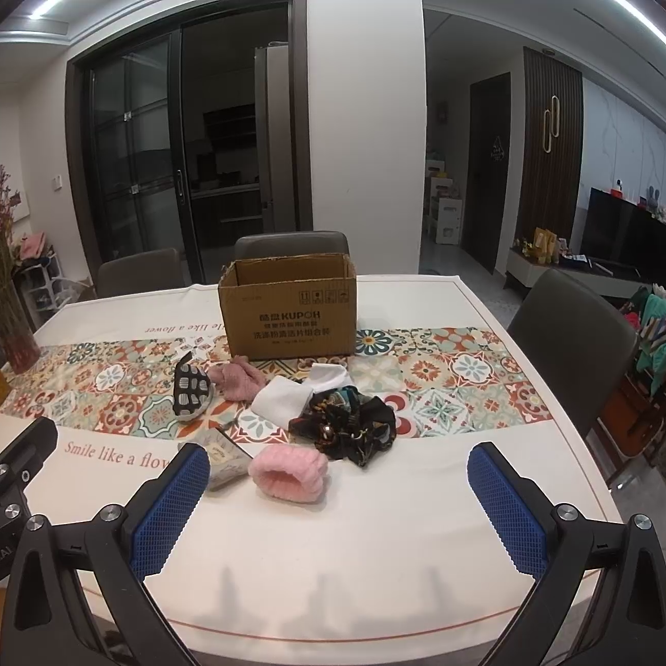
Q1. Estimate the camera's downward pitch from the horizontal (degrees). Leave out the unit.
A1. 33

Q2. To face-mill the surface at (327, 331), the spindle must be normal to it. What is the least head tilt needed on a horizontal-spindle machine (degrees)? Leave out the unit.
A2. 1

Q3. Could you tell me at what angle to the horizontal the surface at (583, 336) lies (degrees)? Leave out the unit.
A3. 66

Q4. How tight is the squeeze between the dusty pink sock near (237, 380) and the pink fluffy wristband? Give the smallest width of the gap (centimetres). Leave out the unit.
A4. 13.6

